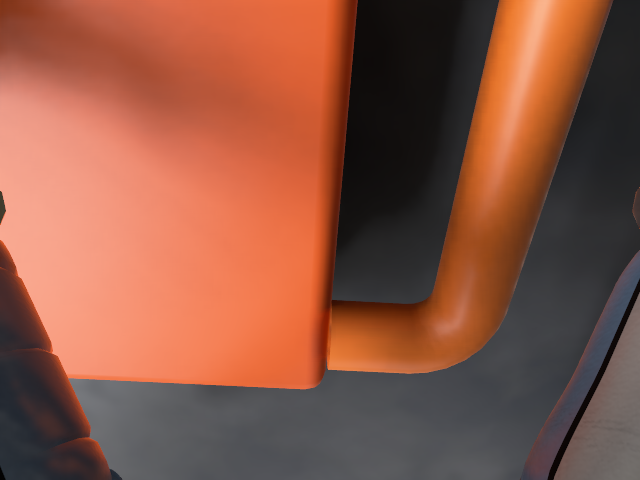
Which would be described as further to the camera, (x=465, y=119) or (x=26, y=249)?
(x=465, y=119)

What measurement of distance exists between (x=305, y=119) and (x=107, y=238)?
0.047 metres

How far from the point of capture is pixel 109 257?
0.096 metres

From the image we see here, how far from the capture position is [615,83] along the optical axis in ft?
0.381

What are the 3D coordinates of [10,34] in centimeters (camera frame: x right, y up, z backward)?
(-4.9, 3.2, -7.4)

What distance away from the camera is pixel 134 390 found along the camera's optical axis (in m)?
0.176

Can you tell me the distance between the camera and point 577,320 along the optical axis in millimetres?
156

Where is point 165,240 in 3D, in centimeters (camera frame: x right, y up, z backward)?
(-3.1, 0.0, -9.3)

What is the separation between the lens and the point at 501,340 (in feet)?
0.528

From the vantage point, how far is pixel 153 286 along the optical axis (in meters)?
0.099

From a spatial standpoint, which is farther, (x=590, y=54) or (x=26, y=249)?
(x=26, y=249)

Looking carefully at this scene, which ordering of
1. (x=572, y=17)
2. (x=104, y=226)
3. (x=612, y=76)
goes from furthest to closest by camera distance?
(x=612, y=76)
(x=104, y=226)
(x=572, y=17)

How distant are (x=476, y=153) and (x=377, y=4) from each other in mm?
49

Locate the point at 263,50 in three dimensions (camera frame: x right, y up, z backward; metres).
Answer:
(-0.009, 0.030, -0.075)

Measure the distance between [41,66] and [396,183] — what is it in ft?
0.286

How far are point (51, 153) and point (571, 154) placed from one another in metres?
0.123

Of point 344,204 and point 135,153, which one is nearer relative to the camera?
point 135,153

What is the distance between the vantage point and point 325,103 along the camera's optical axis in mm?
79

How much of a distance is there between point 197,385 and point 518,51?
153 mm

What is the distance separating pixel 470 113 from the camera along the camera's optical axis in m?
0.120

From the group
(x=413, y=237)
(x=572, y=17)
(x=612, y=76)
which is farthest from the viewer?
(x=413, y=237)

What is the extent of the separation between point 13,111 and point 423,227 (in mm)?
103

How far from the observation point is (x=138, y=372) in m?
0.113
